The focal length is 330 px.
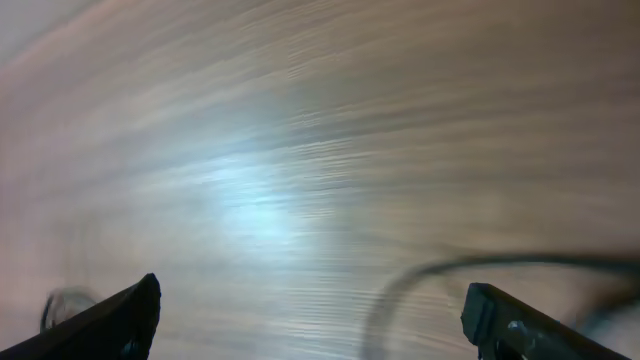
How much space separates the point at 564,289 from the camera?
0.181 meters

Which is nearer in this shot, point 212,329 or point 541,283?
point 541,283

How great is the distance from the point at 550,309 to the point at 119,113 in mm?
429

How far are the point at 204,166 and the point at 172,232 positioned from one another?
75mm

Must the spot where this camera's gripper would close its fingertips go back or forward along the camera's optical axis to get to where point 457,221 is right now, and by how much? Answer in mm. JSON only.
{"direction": "forward", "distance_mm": 113}

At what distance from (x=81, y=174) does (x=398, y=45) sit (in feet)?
1.280

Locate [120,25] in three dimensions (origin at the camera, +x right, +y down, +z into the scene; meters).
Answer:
(-0.230, -0.180, 0.377)

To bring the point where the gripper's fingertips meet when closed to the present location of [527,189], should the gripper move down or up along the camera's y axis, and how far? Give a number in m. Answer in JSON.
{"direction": "up", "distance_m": 0.029}

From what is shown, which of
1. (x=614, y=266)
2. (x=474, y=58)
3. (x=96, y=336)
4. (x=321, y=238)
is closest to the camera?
(x=96, y=336)

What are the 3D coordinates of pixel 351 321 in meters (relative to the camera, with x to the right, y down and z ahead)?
(0.025, 0.103, 0.233)

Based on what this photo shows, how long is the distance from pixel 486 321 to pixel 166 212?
306 millimetres

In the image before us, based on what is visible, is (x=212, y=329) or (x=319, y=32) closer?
(x=319, y=32)

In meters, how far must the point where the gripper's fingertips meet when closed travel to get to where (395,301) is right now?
0.145

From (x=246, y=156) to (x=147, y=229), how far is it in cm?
14.3

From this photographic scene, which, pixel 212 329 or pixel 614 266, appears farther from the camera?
pixel 212 329

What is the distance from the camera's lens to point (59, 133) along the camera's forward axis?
0.419 m

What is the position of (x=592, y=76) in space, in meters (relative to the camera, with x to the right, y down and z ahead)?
(0.157, -0.059, 0.183)

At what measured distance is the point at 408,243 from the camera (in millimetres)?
220

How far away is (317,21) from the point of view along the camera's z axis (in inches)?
10.36

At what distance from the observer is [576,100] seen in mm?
186

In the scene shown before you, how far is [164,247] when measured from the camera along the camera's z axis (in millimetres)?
320

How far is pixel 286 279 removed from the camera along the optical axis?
0.258m

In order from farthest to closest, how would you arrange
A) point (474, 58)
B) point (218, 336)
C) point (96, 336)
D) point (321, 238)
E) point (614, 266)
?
point (218, 336) → point (321, 238) → point (474, 58) → point (614, 266) → point (96, 336)

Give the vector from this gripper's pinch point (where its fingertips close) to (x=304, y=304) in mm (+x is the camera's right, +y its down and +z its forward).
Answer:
(-9, 62, 155)

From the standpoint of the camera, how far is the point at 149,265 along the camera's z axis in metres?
0.328

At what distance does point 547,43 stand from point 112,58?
1.403 ft

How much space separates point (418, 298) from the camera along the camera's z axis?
8.44 inches
